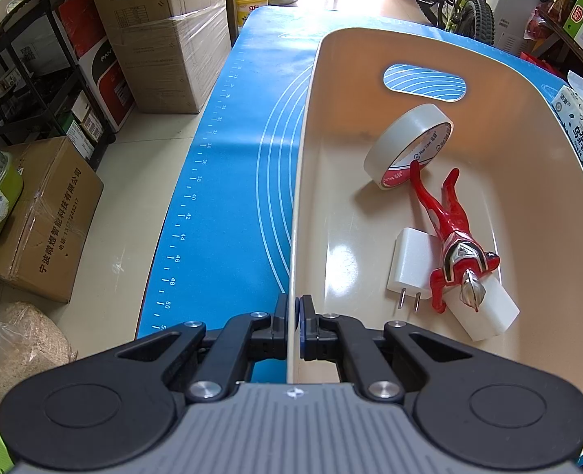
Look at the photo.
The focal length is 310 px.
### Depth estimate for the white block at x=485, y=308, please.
approximately 0.177 m

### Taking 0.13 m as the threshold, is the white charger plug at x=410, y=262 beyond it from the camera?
yes

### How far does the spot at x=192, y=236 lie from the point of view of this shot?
approximately 0.242 m

